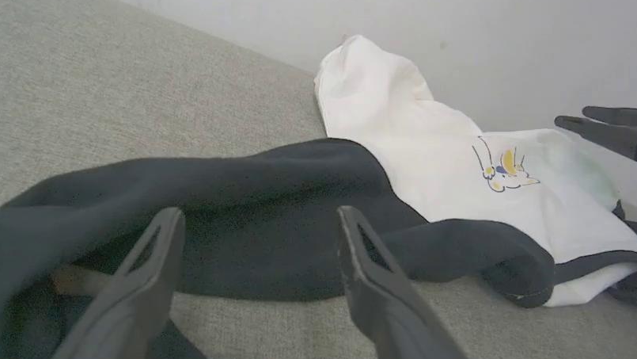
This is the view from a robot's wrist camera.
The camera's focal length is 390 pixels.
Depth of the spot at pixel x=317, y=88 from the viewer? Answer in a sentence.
The distance from the camera to the spot at pixel x=317, y=88 is 0.300 metres.
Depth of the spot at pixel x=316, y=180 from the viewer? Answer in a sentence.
The distance from the camera to the spot at pixel x=316, y=180 is 0.214 metres.
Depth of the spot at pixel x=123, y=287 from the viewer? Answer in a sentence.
The distance from the camera to the spot at pixel x=123, y=287 is 0.075 metres.
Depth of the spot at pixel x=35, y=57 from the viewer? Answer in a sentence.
The distance from the camera to the spot at pixel x=35, y=57 is 0.206 metres.
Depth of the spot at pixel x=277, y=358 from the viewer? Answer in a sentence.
The distance from the camera to the spot at pixel x=277, y=358 is 0.157 metres.
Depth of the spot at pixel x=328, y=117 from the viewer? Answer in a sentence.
The distance from the camera to the spot at pixel x=328, y=117 is 0.289 metres.
